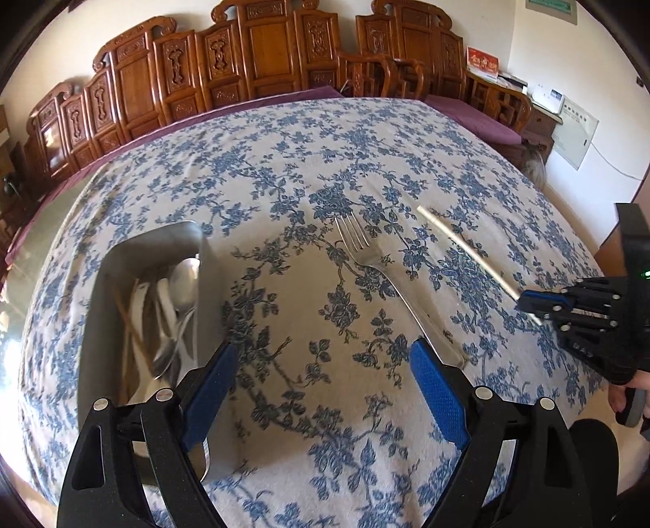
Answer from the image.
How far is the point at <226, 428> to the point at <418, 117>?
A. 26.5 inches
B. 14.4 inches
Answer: A. 26.5 inches
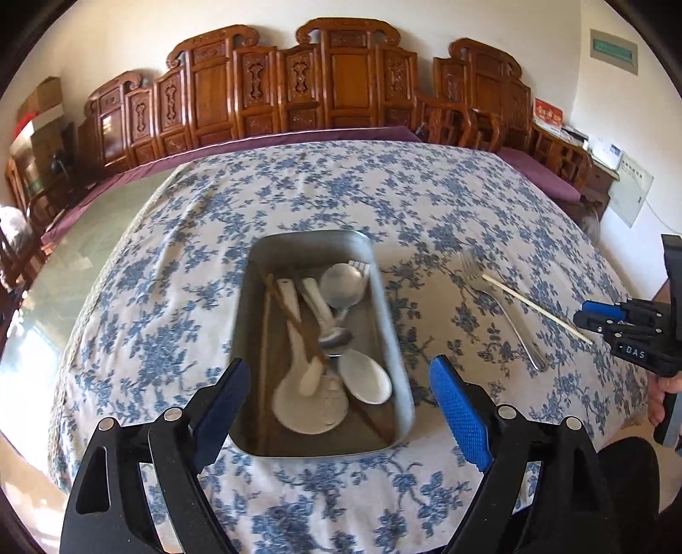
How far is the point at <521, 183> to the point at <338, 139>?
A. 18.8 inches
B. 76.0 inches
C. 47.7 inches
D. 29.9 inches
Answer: D. 29.9 inches
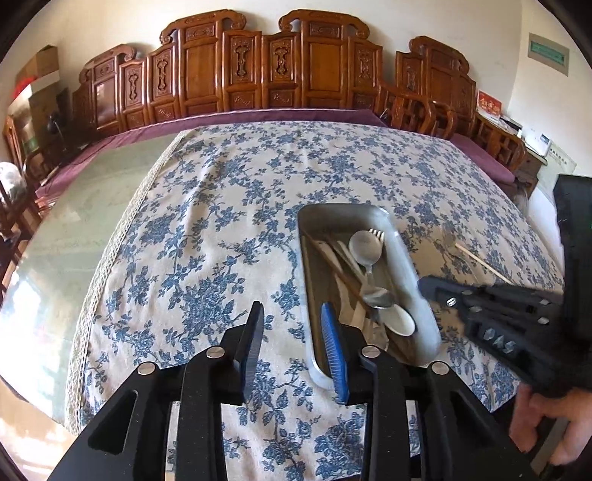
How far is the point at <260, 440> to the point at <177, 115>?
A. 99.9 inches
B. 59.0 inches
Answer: B. 59.0 inches
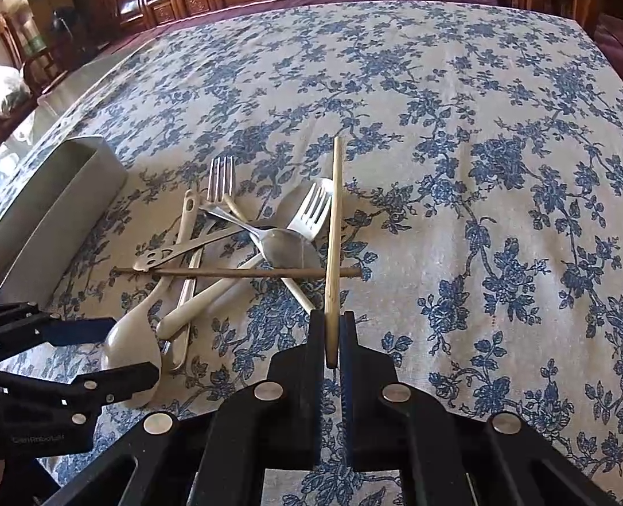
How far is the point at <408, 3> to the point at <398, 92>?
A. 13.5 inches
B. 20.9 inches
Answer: A. 13.5 inches
